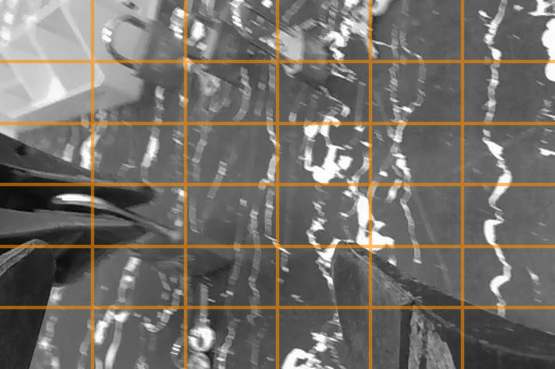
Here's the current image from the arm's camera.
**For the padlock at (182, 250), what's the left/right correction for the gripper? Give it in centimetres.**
left 1.2

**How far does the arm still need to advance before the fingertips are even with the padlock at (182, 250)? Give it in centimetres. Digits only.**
8.8

